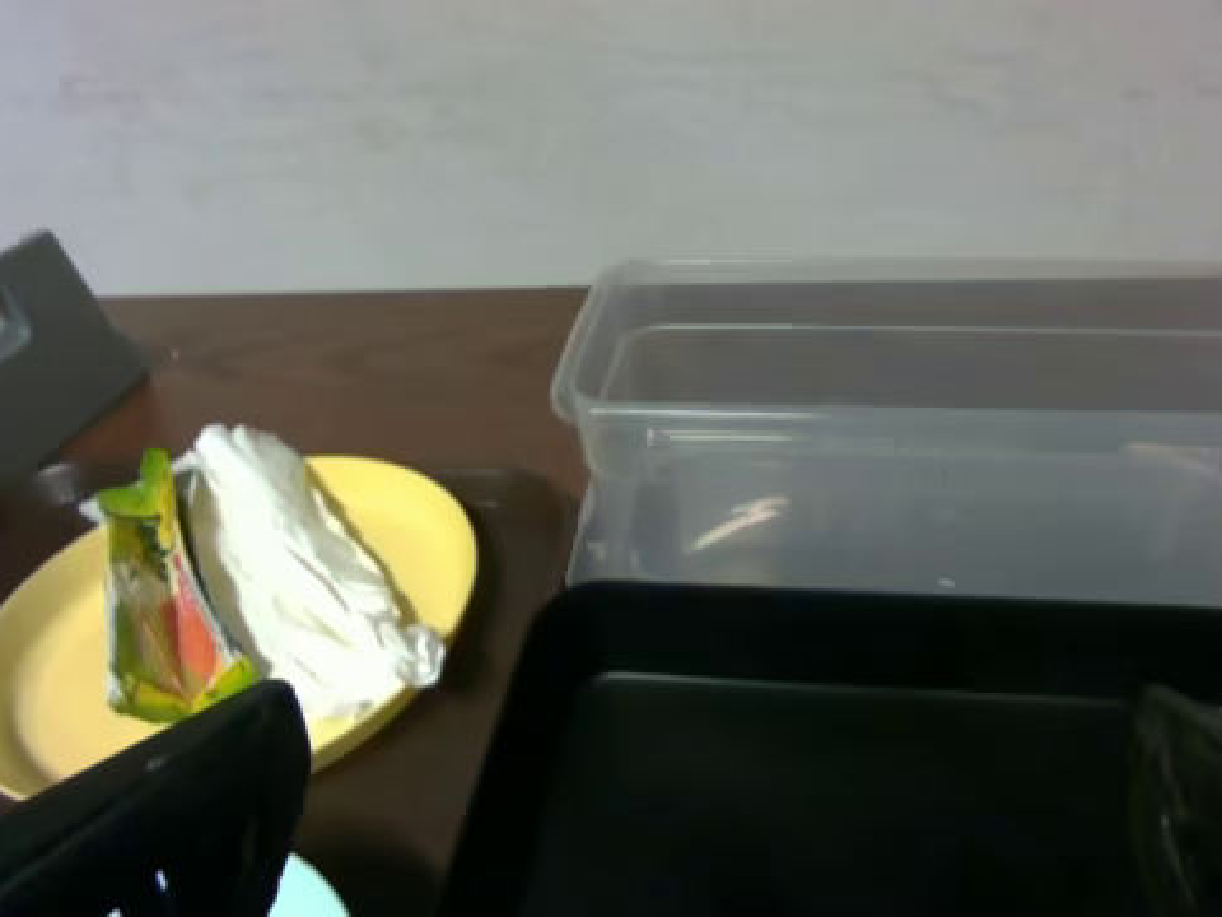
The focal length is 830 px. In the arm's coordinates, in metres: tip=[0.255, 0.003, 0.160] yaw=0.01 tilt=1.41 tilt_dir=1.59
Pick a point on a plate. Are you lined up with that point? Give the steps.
Plate: at (39, 727)
Going straight down, the gripper lands: below the picture
Gap right in the picture ~ -0.253 m
Gap up in the picture ~ 0.131 m
Picture right, in the arm's axes = (cos(yaw), sin(yaw)) = (cos(0.01), sin(0.01)) = (1.000, 0.010)
Picture up, in the arm's axes = (-sin(yaw), cos(yaw)) = (-0.010, 1.000)
Move = gap right * picture right + gap up * picture up = -0.253 * (1.000, 0.010) + 0.131 * (-0.010, 1.000) = (-0.254, 0.128) m
Target = tip + move = (0.255, 0.003) + (-0.254, 0.128) = (0.001, 0.131) m
Distance to move = sqrt((-0.254)**2 + 0.128**2) = 0.284 m
Lined up (within 0.02 m)? 0.284 >= 0.02, so no
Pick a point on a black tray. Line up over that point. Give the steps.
Black tray: at (780, 752)
Going straight down, the gripper lands: below the picture
Gap right in the picture ~ 0.015 m
Gap up in the picture ~ 0.123 m
Picture right, in the arm's axes = (cos(yaw), sin(yaw)) = (cos(0.01), sin(0.01)) = (1.000, 0.010)
Picture up, in the arm's axes = (-sin(yaw), cos(yaw)) = (-0.010, 1.000)
Move = gap right * picture right + gap up * picture up = 0.015 * (1.000, 0.010) + 0.123 * (-0.010, 1.000) = (0.014, 0.123) m
Target = tip + move = (0.255, 0.003) + (0.014, 0.123) = (0.269, 0.126) m
Distance to move = sqrt(0.014**2 + 0.123**2) = 0.124 m
Lined up before moving (within 0.02 m)? 0.124 >= 0.02, so no
